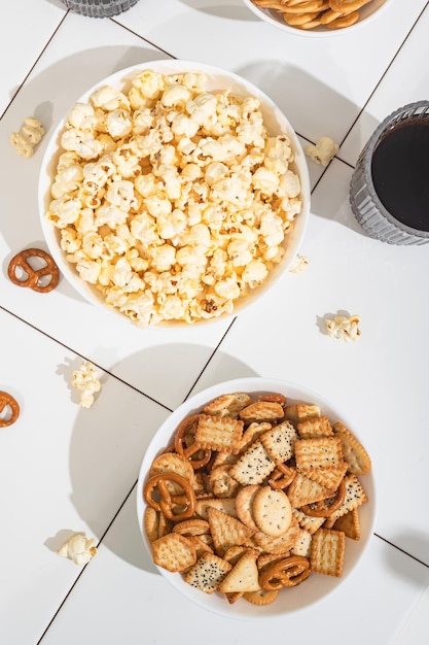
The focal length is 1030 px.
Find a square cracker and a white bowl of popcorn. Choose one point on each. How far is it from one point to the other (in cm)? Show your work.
Square cracker: pixel (327, 552), depth ≈ 78.0 cm
White bowl of popcorn: pixel (173, 194), depth ≈ 77.2 cm
Offset across the image ≈ 29.3 cm
Depth offset = 78.0 - 77.2 = 0.8 cm
Total distance = √(offset across the image² + depth offset²) = √(29.3² + 0.8²) = 29.3 cm
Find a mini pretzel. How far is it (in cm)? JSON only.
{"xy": [190, 443], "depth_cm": 80.7}
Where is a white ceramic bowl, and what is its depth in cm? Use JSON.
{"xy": [214, 82], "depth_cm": 80.6}
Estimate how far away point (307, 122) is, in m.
0.853
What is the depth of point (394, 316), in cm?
85.7
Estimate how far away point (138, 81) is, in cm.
79.0
